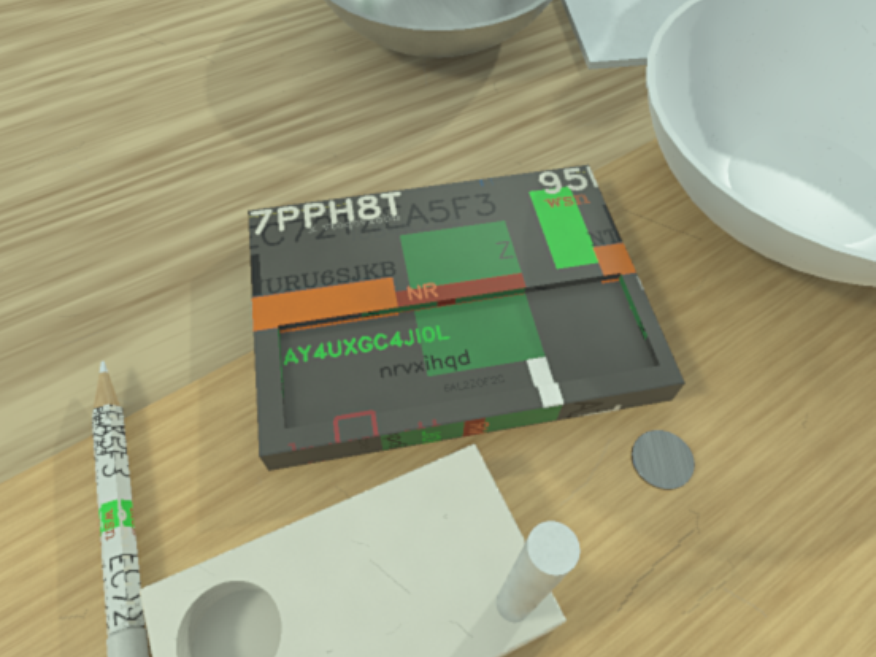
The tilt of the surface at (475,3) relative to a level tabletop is 0°.
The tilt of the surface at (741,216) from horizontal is 70°.
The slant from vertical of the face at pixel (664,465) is 90°.
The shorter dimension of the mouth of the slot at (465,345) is 4.3 cm.
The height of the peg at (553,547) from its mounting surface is 7.0 cm.
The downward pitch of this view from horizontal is 58°.
